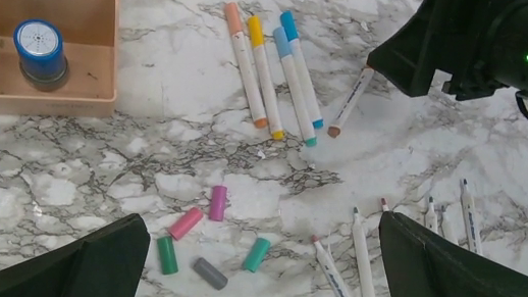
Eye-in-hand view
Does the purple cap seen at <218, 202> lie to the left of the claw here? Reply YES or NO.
YES
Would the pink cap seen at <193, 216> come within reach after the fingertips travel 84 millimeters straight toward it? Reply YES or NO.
NO
